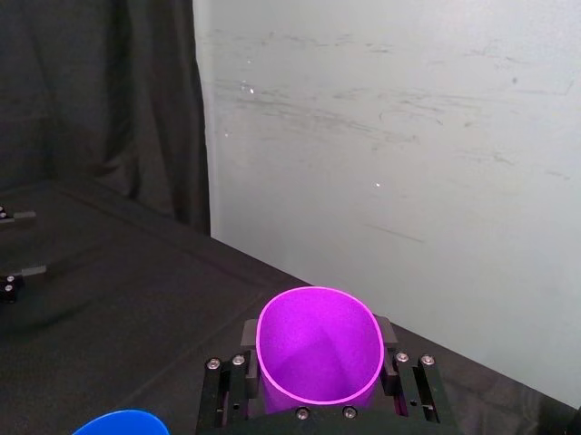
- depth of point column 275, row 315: 0.179 meters.
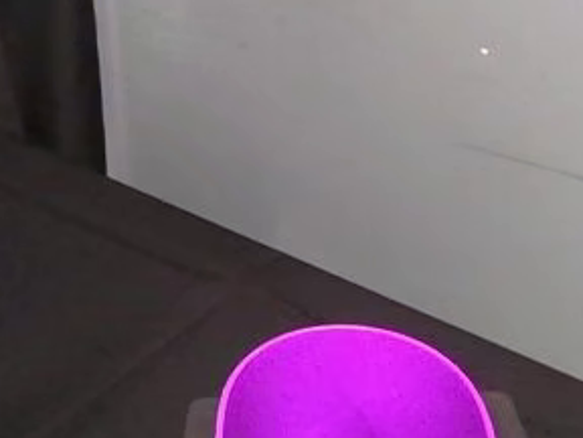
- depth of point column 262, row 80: 0.805 meters.
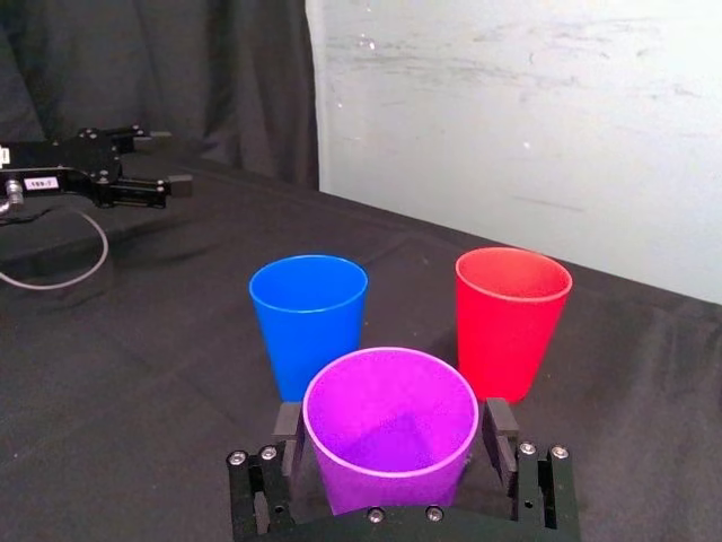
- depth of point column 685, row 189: 0.596 meters.
